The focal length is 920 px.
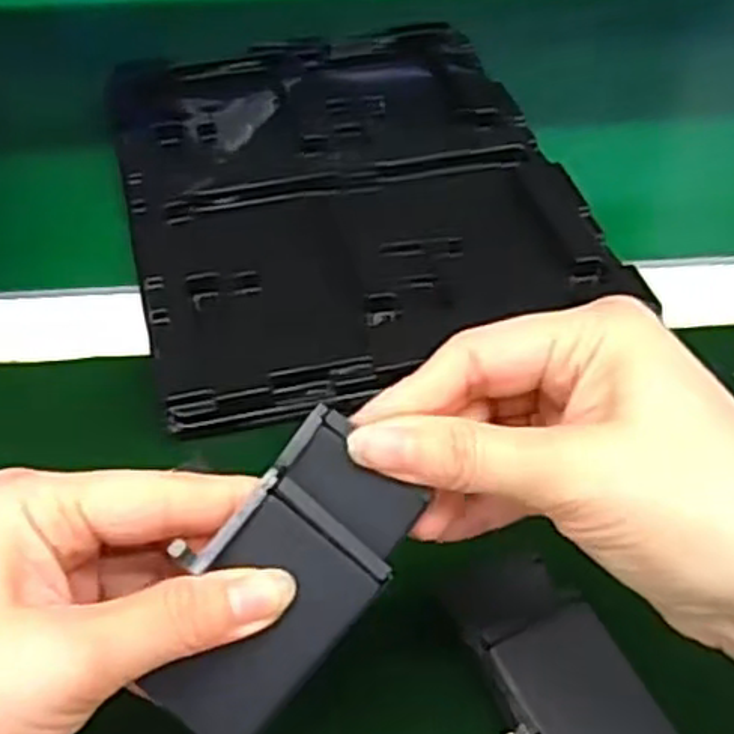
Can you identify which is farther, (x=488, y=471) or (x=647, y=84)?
(x=647, y=84)

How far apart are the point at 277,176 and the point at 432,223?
90mm

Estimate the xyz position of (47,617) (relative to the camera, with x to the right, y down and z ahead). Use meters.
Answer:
(-0.072, 0.057, 0.206)

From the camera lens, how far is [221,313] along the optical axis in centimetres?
40.5

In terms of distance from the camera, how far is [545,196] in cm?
46.2

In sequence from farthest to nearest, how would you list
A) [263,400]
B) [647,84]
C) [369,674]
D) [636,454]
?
[647,84], [263,400], [369,674], [636,454]

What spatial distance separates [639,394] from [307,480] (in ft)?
0.288

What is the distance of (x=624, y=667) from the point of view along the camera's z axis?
30.4cm

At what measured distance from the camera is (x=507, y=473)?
231mm

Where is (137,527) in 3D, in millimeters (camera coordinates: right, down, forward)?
(-60, 42, 238)

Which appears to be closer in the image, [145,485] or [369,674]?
[145,485]

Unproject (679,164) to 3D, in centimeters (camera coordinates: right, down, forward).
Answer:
(29.4, -19.2, 88.6)

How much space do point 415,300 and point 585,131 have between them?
0.555m

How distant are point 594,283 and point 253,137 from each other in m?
0.200

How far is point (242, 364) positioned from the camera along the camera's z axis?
0.383m

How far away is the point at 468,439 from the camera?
0.239m

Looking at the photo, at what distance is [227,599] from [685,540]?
0.363 feet

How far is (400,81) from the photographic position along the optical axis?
55.8cm

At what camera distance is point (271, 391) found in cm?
37.3

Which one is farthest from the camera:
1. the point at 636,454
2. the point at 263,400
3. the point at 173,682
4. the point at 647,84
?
the point at 647,84

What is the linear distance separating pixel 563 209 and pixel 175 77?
23.1 centimetres

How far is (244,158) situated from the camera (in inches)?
19.16

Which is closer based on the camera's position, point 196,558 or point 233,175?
point 196,558
